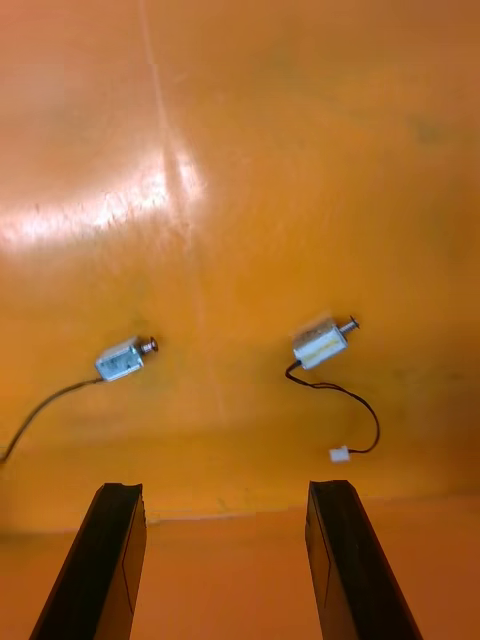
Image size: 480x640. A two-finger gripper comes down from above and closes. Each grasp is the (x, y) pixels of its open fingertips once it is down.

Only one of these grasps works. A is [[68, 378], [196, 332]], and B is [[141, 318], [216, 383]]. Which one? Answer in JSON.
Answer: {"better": "A", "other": "slips"}

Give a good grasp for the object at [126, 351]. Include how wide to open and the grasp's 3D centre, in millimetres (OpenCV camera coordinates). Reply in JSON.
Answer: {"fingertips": [[109, 321], [148, 385]], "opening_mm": 34, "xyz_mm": [-46, 20, 177]}

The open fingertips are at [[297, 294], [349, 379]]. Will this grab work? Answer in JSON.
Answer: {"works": true}

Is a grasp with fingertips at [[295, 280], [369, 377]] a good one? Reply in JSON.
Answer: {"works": true}

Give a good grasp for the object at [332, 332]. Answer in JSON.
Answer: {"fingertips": [[303, 305], [346, 366]]}

